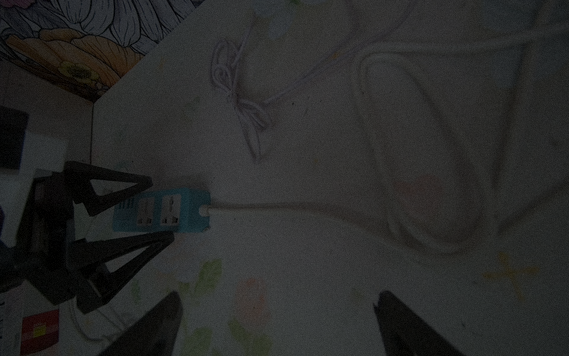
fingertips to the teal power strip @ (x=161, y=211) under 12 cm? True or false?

false

